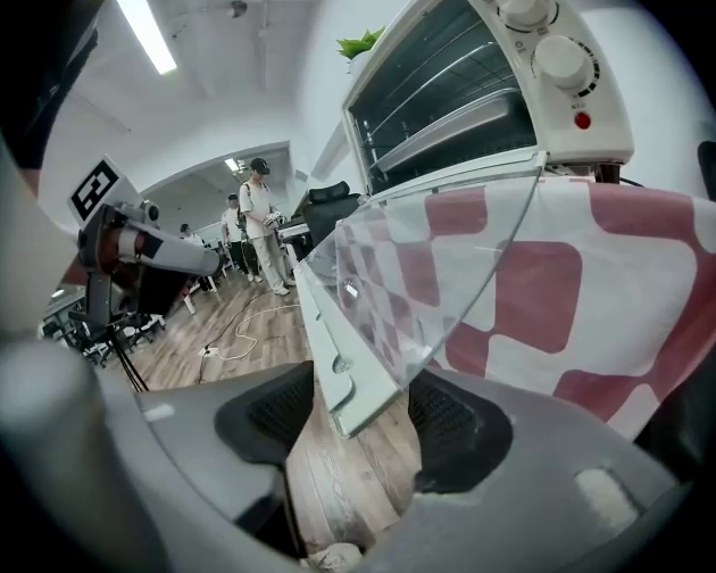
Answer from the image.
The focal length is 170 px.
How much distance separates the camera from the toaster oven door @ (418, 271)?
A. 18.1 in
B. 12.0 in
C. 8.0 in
C
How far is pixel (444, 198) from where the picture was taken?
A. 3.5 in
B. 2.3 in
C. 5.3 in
C
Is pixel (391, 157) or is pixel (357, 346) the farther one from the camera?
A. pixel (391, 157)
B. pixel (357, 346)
A
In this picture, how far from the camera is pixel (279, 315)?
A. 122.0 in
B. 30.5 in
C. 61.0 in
C
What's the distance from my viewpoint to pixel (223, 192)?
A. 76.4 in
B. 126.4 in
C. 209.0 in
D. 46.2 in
B
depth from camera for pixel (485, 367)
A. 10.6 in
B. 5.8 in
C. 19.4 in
B
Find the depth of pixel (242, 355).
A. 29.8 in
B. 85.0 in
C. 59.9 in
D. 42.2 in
D
